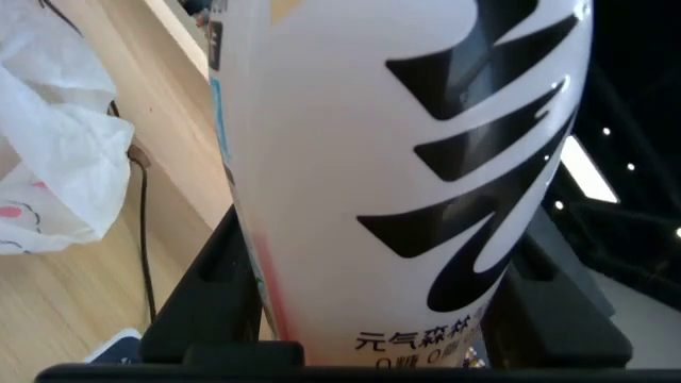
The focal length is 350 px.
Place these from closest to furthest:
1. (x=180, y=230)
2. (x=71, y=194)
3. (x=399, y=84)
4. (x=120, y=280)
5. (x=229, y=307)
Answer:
(x=399, y=84)
(x=229, y=307)
(x=71, y=194)
(x=120, y=280)
(x=180, y=230)

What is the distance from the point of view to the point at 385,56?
0.150 ft

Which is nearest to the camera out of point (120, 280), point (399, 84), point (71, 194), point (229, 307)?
point (399, 84)

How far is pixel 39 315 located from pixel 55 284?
0.095 feet

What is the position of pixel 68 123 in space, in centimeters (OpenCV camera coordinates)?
(-19.7, -5.1, 25.4)

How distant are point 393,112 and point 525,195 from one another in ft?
0.101

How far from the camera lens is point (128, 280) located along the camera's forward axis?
33.4cm

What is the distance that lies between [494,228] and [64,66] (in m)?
0.317

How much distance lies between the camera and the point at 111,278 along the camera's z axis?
318 mm

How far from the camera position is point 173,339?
6.6 cm

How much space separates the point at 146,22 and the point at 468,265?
1.975ft

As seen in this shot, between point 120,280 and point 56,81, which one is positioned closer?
point 56,81

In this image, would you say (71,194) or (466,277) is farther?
(71,194)

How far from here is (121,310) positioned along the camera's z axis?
1.007 ft

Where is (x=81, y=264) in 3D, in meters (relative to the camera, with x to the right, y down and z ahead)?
(-0.223, 0.061, 0.301)

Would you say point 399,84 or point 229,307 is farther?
point 229,307

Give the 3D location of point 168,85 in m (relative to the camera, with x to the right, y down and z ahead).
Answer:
(-0.255, -0.162, 0.520)

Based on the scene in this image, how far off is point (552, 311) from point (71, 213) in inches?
11.76

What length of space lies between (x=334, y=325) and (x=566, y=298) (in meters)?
0.051

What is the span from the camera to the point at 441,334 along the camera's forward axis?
0.074m

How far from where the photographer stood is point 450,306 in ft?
0.230

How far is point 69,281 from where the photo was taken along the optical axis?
281 mm

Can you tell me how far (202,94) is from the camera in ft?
1.706
